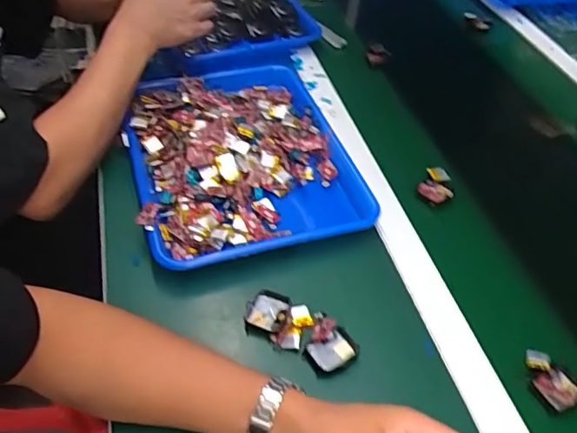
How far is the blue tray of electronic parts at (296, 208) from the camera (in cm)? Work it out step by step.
Edges: (144, 234), (366, 183)
Actual size ≈ 28.2 cm
Size in pixels = sqrt((366 - 144)^2 + (234 - 183)^2) = 228 px
Focal length ≈ 530 px
Distance = focal length * actual size / size in pixels = 530 * 28.2 / 228 = 65.6 cm
